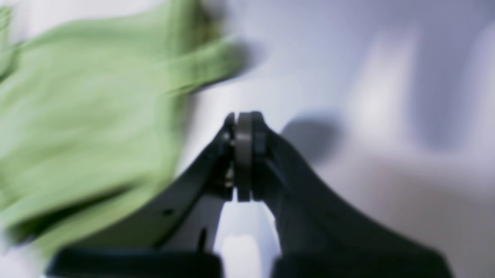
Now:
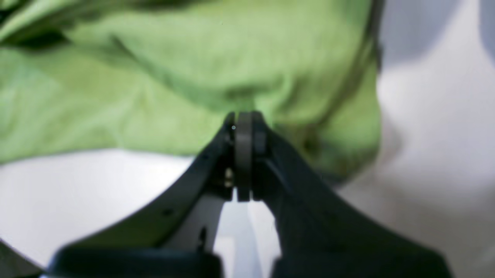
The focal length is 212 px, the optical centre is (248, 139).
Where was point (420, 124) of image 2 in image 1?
hidden
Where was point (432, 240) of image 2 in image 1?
out of view
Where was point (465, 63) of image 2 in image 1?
[358, 162]
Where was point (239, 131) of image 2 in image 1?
on the gripper
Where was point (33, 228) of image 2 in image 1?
out of view
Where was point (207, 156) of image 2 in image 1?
on the gripper
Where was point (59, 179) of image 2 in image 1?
out of view
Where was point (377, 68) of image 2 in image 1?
hidden
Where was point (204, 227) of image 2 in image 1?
on the gripper
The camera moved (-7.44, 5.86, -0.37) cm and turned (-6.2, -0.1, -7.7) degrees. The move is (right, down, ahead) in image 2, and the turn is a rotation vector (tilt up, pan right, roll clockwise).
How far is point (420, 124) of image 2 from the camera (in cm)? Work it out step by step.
Same point in image 1: hidden, so can't triangulate
Depth by eye ≈ 13.8 cm
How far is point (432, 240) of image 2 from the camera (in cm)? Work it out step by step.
Same point in image 1: out of view, so can't triangulate
Depth by eye ≈ 13.2 cm
